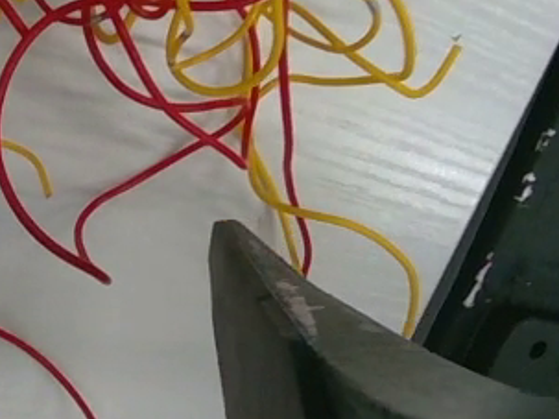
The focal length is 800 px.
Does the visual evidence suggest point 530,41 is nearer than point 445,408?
No

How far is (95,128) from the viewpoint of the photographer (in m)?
0.18

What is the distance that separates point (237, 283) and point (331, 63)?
0.10 metres

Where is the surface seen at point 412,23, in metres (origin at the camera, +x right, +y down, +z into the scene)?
(0.033, -0.048, 0.211)

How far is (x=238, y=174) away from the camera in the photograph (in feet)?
0.67

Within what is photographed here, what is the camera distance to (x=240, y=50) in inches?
7.52

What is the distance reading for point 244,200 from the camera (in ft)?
0.69

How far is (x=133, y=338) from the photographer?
211mm

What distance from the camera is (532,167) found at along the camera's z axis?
248mm

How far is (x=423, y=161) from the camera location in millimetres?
231

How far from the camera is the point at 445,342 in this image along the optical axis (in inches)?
10.32

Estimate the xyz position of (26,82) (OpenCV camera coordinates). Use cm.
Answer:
(-5.6, -2.8, 16.9)

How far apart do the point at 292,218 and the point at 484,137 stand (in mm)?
60

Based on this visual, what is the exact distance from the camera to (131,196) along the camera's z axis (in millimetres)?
193

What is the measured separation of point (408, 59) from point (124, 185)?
0.263 feet

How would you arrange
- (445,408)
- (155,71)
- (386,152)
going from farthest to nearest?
(386,152) → (155,71) → (445,408)

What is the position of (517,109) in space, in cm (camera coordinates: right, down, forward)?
(6.4, -2.8, 23.8)

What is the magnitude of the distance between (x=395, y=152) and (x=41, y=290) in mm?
101

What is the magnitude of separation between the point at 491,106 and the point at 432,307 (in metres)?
0.06

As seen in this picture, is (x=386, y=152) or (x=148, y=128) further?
(x=386, y=152)

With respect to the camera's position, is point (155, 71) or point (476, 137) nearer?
point (155, 71)

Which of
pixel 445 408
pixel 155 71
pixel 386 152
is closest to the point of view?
pixel 445 408

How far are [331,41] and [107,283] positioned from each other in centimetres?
8.2
